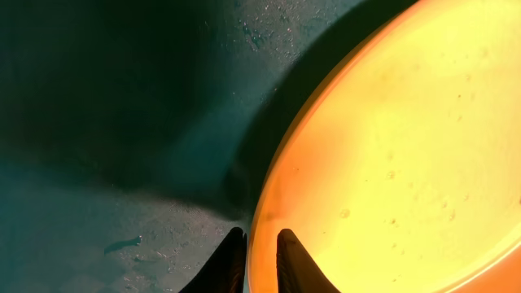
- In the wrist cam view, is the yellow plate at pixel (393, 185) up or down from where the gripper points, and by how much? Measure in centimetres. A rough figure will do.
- 1 centimeter up
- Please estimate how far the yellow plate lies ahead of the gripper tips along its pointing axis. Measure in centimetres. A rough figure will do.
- roughly 2 centimeters
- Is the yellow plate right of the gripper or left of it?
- right
